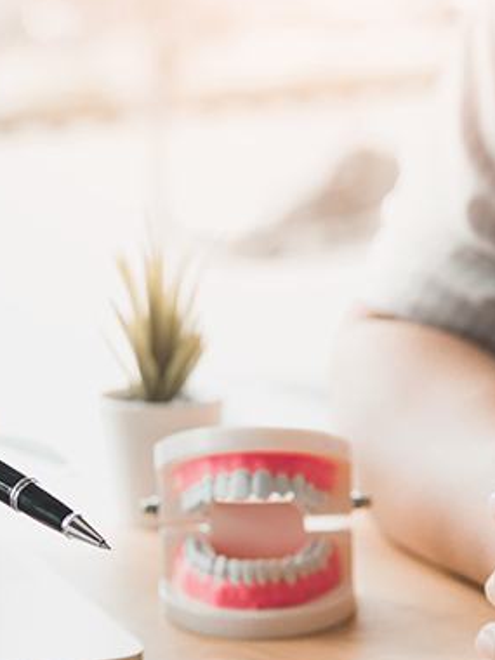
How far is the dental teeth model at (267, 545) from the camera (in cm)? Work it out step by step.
Endpoints: (254, 426), (254, 639)
Physical span ≈ 12.8 cm
Span in the image = 639 − 426 = 213 px
Focal length ≈ 1580 px
Distance = focal length × physical span ÷ span in the image = 1580 × 12.8 ÷ 213 = 94.9 cm
